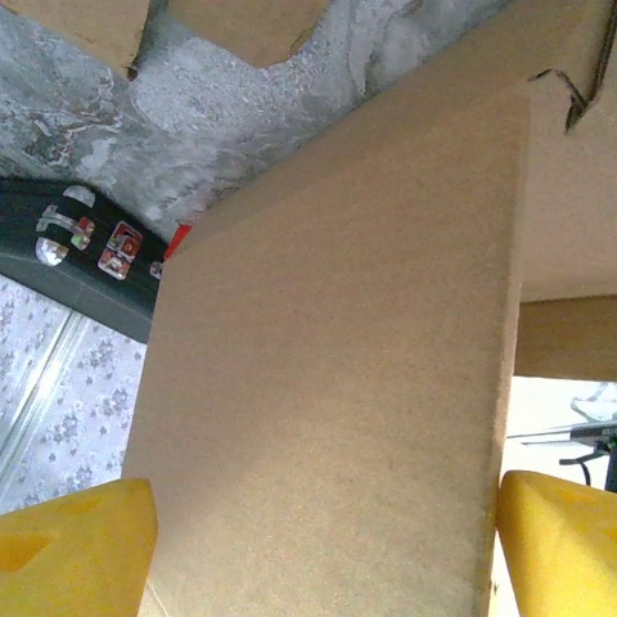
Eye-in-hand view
Question: Which direction, right or left, gets the paper box near (x=316, y=433) over to the black case near (x=12, y=225)?
Answer: left

Question: Pretend the robot grabs the black case near (x=12, y=225) and brings it to the cardboard near (x=260, y=31). Does the gripper carry it left or right in the frame?
Answer: right

Question: The paper box near (x=316, y=433) won't move. To reach it, does the cardboard near (x=260, y=31) go up or down in the image?
Answer: down

Question: From the camera's point of view, does the black case near (x=12, y=225) need to move closer or farther to get to the cardboard near (x=260, y=31)?
Answer: closer

Question: To land on the paper box near (x=316, y=433), should the black case near (x=12, y=225) move up or down on screen?
Answer: down

